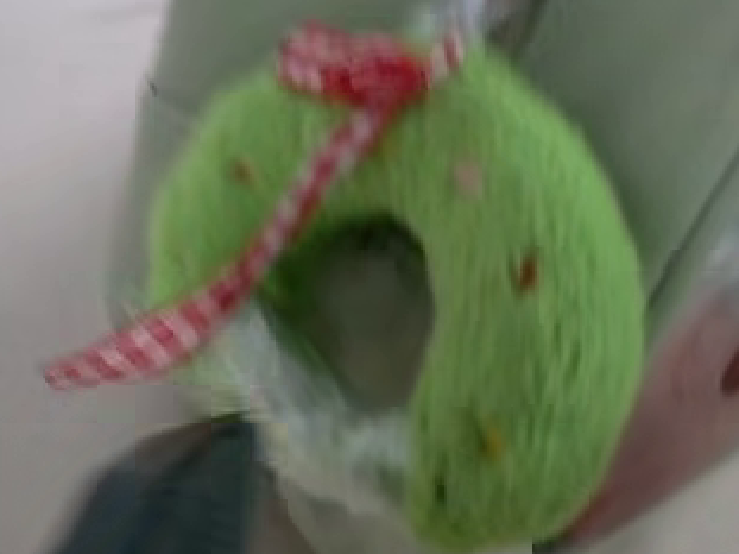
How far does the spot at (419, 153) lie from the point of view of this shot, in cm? 9.4 centimetres.
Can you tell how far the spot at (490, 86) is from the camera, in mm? 93 millimetres.
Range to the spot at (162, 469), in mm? 85 millimetres.
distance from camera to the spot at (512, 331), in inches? 3.4 inches.
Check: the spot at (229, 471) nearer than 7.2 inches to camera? Yes.
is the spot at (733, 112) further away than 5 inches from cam No.
